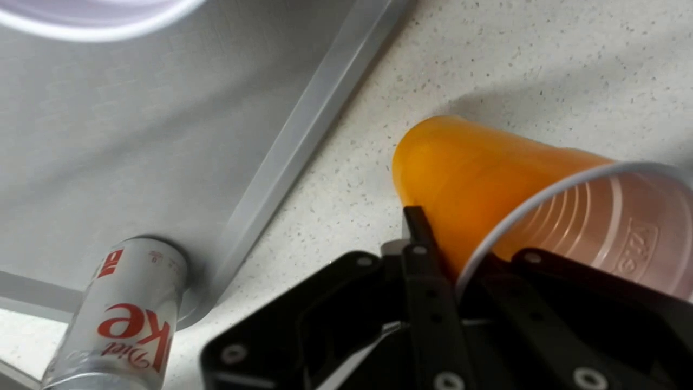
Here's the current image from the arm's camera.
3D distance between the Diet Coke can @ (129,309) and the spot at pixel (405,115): 20.3 centimeters
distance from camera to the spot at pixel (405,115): 26.1 centimeters
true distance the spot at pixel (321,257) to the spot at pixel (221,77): 15.8 centimeters
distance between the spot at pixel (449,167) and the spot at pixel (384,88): 10.9 centimeters
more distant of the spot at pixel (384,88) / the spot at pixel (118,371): The spot at pixel (384,88)
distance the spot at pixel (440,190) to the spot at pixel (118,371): 17.9 centimeters
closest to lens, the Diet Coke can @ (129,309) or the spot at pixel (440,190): The spot at pixel (440,190)
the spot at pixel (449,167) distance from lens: 15.5 centimeters
